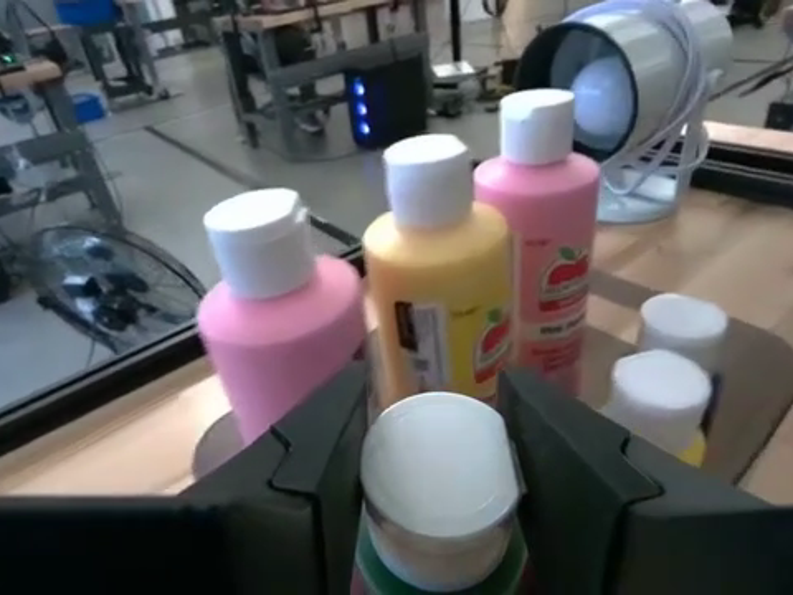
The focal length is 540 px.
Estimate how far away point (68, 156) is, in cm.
283.8
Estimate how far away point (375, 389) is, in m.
0.174
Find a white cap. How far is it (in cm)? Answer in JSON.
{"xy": [256, 223], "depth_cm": 13.4}
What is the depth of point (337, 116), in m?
3.901
